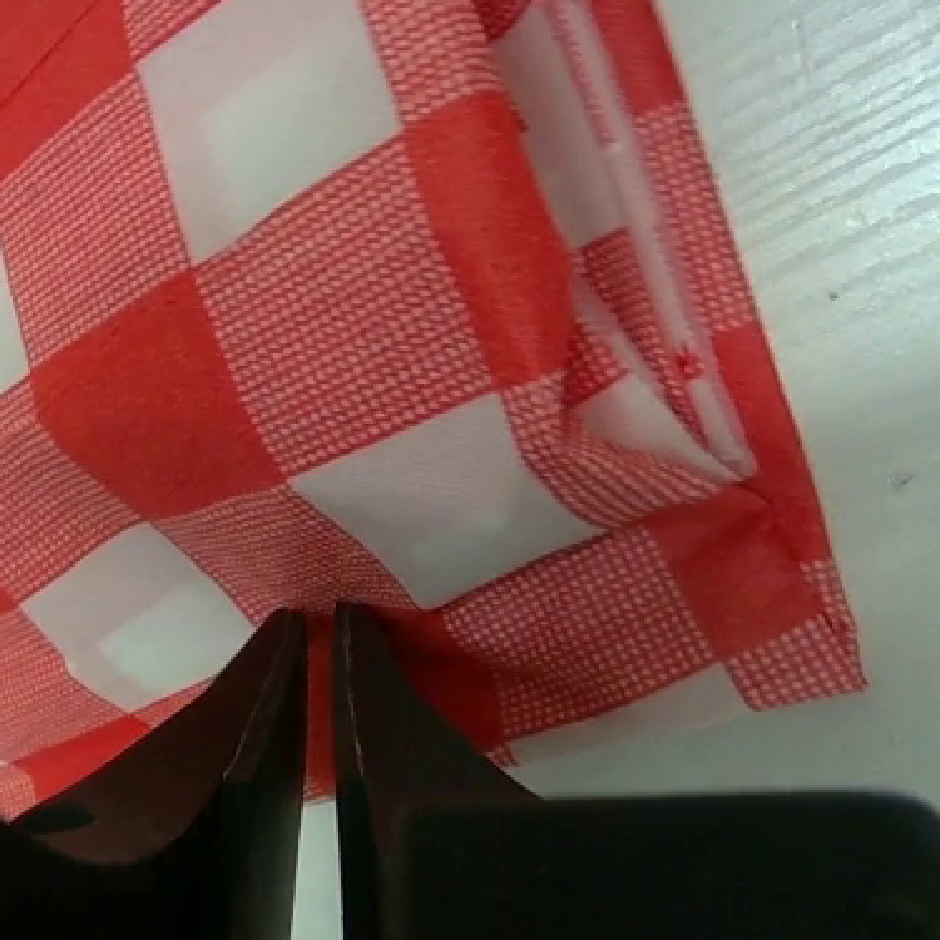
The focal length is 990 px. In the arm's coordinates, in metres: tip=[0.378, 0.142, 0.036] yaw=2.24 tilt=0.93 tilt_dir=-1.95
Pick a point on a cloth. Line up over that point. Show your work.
Cloth: at (76, 282)
Going straight down, the gripper lands at: (345, 620)
Offset right in the picture ≈ -0.026 m
Offset up in the picture ≈ 0.051 m
Picture right, in the arm's axes = (cos(yaw), sin(yaw)) = (cos(2.24), sin(2.24)) = (-0.620, 0.784)
Picture up, in the arm's axes = (-sin(yaw), cos(yaw)) = (-0.784, -0.620)
Move = offset right · picture right + offset up · picture up = -0.026 · (-0.620, 0.784) + 0.051 · (-0.784, -0.620) = (-0.024, -0.052) m
New position = tip + move = (0.378, 0.142) + (-0.024, -0.052) = (0.354, 0.090) m
Distance to move = √((-0.024)² + (-0.052)²) = 0.057 m
Lined up already (within 0.02 m)? 0.057 ≥ 0.02, so no
